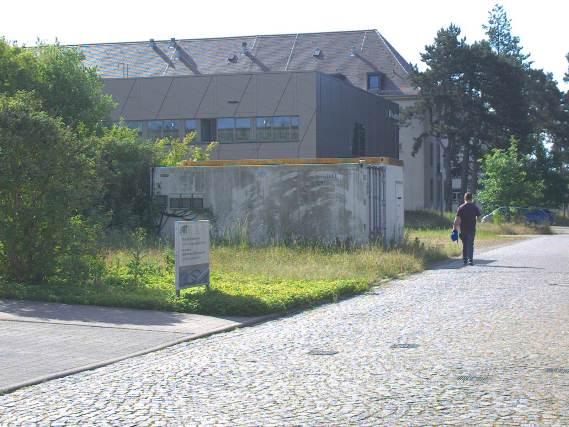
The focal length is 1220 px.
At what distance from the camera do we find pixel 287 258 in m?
27.9

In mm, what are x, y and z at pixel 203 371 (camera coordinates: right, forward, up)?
(-732, 11014, -1416)

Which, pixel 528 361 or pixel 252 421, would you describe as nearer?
pixel 252 421

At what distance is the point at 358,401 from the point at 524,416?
4.31 ft

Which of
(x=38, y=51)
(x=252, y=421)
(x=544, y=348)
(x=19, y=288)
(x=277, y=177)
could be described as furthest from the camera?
(x=38, y=51)

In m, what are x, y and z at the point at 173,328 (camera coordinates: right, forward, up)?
(-1.35, 14.82, -1.38)

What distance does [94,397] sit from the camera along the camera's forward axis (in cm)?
952

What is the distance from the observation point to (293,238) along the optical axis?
106ft

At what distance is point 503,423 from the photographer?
8.46 m

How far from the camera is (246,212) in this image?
32609 mm

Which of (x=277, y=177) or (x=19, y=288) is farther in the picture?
(x=277, y=177)

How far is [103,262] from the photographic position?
73.5 feet

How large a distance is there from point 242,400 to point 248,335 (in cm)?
536

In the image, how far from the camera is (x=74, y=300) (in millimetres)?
17423

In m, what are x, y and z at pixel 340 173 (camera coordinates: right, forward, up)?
(1.47, 31.80, 1.02)

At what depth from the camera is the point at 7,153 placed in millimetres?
18155

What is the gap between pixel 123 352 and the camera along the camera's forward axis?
41.1 ft

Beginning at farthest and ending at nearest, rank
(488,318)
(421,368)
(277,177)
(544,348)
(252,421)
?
(277,177) → (488,318) → (544,348) → (421,368) → (252,421)

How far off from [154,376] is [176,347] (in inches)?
96.3

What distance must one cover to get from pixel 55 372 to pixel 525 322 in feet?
23.7

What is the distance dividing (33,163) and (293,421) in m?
11.6

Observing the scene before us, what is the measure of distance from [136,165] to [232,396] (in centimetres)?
2371

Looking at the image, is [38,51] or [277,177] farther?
[38,51]
